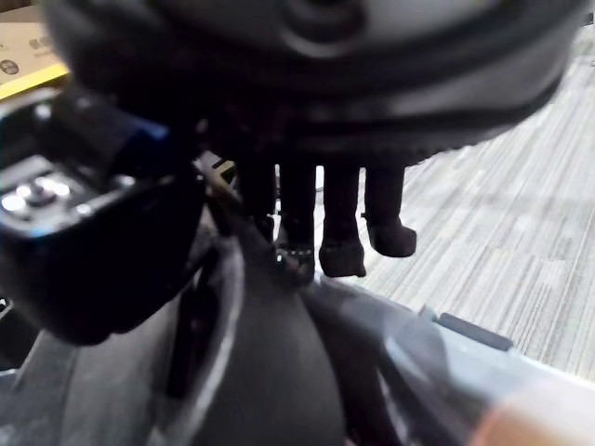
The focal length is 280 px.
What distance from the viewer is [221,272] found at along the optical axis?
65 millimetres

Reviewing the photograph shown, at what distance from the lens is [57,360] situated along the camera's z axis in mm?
105

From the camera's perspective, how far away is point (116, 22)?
4.0cm

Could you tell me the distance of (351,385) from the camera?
68 mm

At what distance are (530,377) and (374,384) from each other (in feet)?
0.20

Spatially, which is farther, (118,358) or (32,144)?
(118,358)

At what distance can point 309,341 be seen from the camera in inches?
2.39

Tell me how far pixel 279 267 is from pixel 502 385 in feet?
0.19

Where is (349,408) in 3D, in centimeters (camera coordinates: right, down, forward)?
(1.1, 4.3, 6.7)

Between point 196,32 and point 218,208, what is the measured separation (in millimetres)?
33

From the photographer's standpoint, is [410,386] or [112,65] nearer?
[112,65]

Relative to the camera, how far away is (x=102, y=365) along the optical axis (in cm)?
6.5

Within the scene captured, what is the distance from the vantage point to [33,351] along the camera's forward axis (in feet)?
0.37

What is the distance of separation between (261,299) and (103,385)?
4.1cm

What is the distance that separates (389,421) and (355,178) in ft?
0.19

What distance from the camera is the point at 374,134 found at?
0.168ft

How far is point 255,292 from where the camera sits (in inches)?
2.49

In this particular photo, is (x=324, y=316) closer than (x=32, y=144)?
No

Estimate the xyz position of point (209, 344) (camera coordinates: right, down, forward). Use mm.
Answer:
(-21, 26, 62)

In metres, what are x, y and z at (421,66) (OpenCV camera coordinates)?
(0.017, -0.024, 0.041)

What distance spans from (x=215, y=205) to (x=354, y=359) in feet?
0.16
